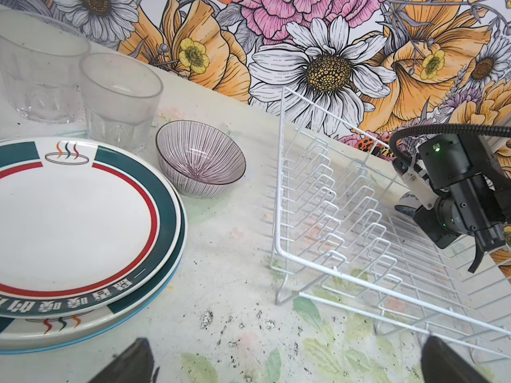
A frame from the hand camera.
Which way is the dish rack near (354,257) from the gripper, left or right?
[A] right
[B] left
A

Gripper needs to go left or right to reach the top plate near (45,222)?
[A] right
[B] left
B

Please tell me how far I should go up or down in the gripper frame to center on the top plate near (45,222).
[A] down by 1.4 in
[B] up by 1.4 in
A

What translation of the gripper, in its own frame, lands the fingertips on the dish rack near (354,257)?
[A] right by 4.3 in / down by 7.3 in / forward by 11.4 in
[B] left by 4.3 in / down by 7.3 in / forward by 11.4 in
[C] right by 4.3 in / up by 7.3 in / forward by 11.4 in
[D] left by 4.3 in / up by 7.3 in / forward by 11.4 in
A

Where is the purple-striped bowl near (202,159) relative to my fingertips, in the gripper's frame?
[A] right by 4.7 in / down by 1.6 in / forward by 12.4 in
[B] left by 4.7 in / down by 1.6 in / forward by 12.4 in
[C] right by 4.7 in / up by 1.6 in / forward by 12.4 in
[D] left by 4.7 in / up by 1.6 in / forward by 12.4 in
B

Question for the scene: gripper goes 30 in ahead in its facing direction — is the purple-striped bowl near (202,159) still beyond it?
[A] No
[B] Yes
A

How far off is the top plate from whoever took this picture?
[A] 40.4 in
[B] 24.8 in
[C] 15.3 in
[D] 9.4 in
D

